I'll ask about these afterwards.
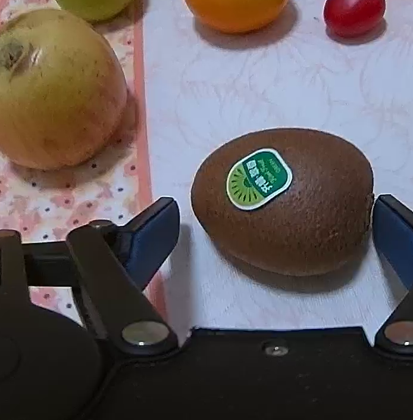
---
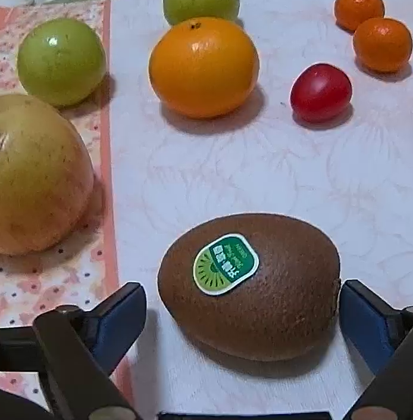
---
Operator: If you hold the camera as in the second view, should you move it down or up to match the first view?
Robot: down
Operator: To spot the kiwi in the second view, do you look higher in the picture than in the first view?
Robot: no
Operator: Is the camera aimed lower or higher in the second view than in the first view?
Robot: higher
